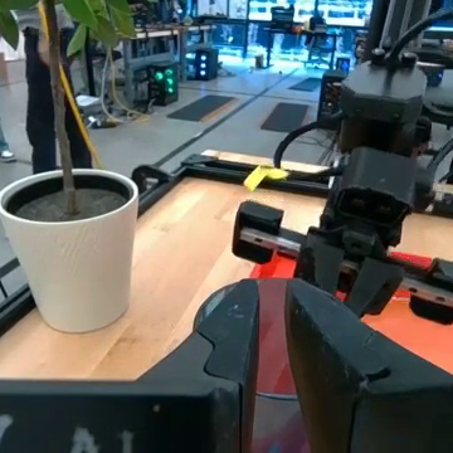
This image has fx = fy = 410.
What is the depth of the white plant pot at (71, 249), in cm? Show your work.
Physical size ~ 10.5 cm
Opposite edges: (17, 255), (132, 246)
Size in the image = sqrt((132 - 17)**2 + (255 - 246)**2) = 115 px
Depth = focal length * physical size / size in the image = 410 * 10.5 / 115 = 37.4 cm
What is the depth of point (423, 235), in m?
0.652
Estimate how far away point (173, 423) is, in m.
0.035
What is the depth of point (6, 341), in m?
0.410
